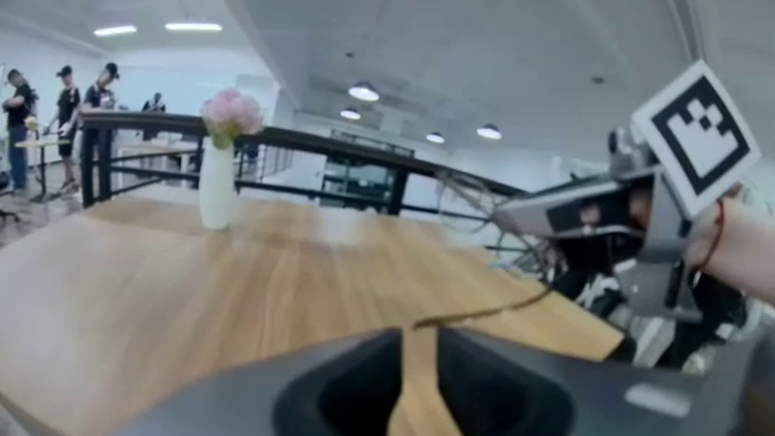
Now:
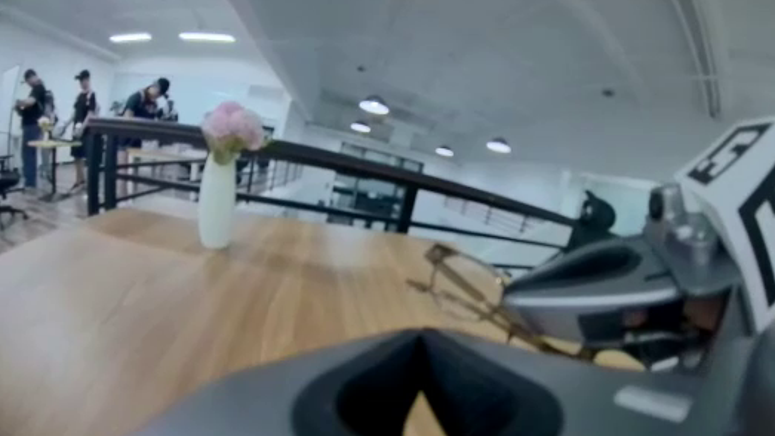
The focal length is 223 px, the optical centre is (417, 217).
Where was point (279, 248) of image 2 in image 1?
[276, 227]
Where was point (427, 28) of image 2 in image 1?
[417, 14]
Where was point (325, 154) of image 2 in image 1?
[316, 140]
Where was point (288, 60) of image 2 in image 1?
[276, 47]
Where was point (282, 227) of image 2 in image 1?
[277, 209]
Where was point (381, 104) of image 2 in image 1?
[371, 90]
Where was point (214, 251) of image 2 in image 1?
[214, 231]
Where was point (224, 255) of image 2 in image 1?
[225, 235]
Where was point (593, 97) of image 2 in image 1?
[583, 84]
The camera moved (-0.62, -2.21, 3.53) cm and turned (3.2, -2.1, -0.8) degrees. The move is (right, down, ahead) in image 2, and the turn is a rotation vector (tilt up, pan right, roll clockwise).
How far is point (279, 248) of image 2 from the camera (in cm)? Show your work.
Match in image 1: (276, 227)
Lens distortion: too large to triangulate
Estimated depth: about 47.1 cm
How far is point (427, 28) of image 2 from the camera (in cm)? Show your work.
Match in image 1: (417, 14)
Lens distortion: too large to triangulate
Estimated depth: about 283.1 cm
